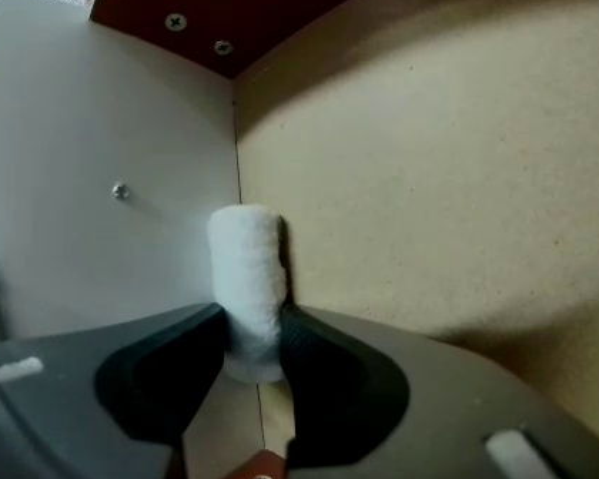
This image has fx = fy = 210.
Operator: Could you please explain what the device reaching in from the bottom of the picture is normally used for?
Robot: It is normally used for grasping and picking things up.
Operator: Quick check: how far is the white fuzzy roll near (244, 258) from the spot at pixel (183, 13)? Round it. Spell it out.
Robot: Six inches
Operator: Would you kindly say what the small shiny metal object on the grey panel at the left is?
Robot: It is the head of a screw.
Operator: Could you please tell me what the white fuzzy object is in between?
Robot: The white fuzzy object is between the two black finger pads of the gripper.
Operator: How far does the camera sit from the spot at pixel (331, 253)? Round it. Spell it out.
Robot: Four inches
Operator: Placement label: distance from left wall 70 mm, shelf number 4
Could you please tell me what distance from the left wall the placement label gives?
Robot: The label gives a distance of 70 mm from the left wall.
